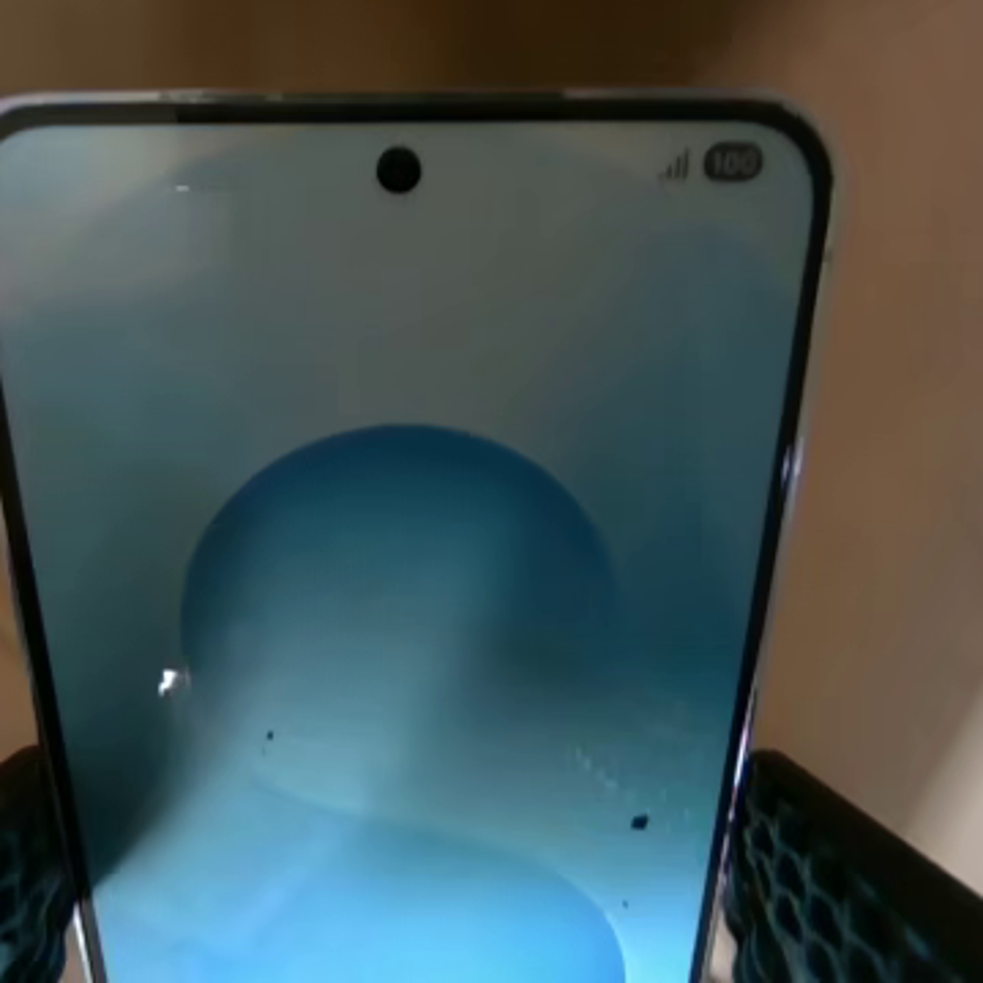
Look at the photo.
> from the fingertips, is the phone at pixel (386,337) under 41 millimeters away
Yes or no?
No
